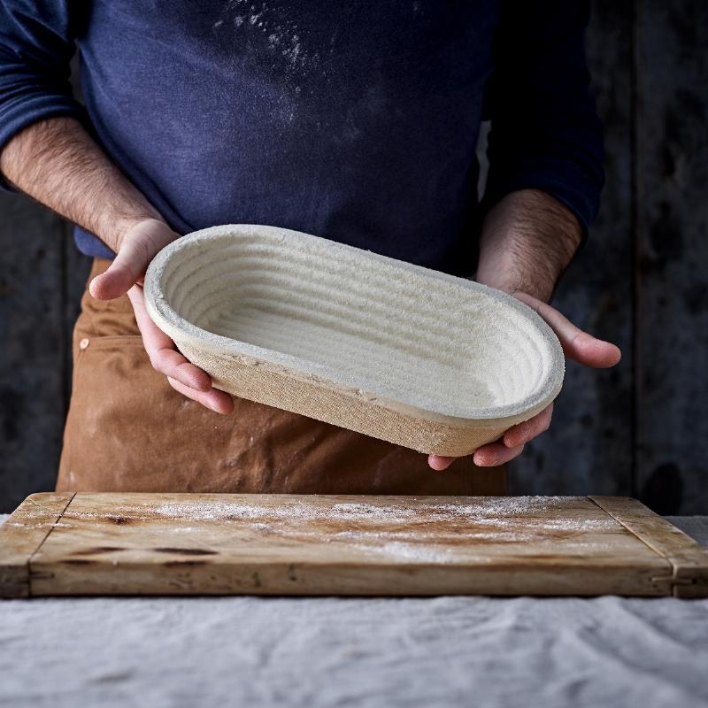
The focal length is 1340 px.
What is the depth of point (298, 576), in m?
0.930
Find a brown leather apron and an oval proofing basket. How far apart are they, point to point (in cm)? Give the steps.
Brown leather apron: at (212, 442), depth ≈ 118.2 cm
Oval proofing basket: at (353, 338), depth ≈ 117.4 cm
Gap across the image ≈ 15.4 cm
Depth gap = 118.2 - 117.4 = 0.8 cm
Straight-line distance = sqrt(gap across the image^2 + depth gap^2) = sqrt(15.4^2 + 0.8^2) = 15.4 cm
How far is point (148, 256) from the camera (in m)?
1.091
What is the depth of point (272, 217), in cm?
119.1
